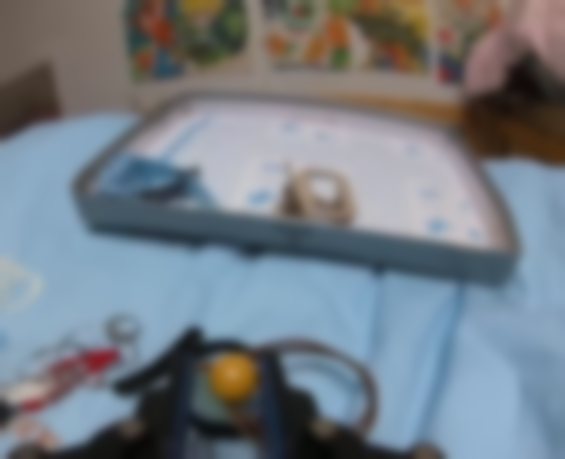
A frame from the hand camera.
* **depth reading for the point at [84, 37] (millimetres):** 1140
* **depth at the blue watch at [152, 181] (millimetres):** 276
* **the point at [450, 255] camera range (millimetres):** 203
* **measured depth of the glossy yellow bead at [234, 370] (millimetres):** 116
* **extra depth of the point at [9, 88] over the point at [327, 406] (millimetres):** 1206
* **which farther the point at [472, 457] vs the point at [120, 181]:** point at [120, 181]
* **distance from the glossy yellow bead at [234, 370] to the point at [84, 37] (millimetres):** 1577
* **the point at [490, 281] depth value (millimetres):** 206
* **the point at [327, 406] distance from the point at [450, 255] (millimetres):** 126
